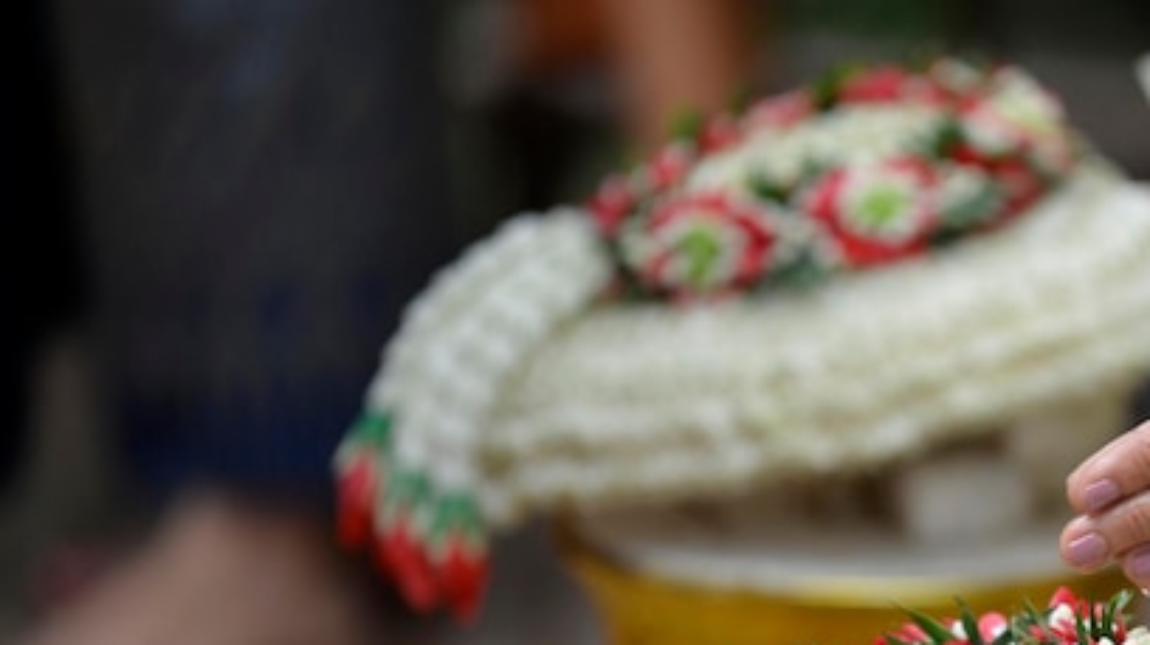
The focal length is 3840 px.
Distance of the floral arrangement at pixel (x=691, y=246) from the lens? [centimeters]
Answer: Roughly 134.5 centimeters from the viewpoint.
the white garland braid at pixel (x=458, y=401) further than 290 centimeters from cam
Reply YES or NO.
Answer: NO
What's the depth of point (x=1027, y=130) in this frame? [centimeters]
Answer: Close to 140.2 centimeters.
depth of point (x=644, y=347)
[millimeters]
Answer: I'd say 1335 millimeters.
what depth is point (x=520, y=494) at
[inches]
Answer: 53.3 inches, roughly.
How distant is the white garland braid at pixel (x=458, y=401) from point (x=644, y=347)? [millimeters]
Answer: Roughly 68 millimeters.
